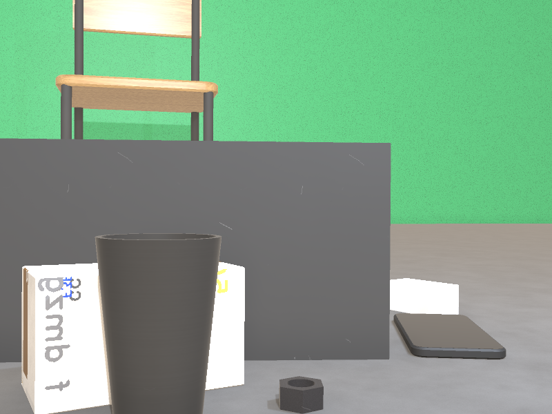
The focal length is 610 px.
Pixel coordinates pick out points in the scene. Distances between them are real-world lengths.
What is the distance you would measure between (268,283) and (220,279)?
0.081m

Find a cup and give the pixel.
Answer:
(158, 319)

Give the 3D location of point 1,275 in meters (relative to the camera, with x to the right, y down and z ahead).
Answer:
(-0.208, 0.052, 0.464)

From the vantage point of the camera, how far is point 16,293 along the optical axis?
1.525 feet

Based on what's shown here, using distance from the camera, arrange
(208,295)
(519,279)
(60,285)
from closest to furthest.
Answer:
(208,295), (60,285), (519,279)

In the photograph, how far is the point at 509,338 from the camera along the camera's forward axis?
0.559 meters

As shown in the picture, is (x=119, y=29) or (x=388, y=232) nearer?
(x=388, y=232)

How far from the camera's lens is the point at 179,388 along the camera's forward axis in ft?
1.048

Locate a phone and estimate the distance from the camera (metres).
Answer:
(446, 337), 0.525 metres

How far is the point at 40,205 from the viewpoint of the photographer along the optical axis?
46.5 centimetres

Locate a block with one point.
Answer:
(424, 297)

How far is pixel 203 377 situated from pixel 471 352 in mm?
245

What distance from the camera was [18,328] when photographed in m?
0.465

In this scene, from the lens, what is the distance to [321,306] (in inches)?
18.80

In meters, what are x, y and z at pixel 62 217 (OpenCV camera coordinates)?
(-0.163, 0.008, 0.466)

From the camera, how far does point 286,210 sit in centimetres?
47.6

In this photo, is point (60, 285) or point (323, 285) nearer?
point (60, 285)

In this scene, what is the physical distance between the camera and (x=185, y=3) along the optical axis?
208.1 cm

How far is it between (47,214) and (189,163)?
0.114 m

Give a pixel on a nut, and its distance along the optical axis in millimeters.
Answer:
(301,395), 356 millimeters

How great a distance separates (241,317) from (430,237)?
6.398 feet
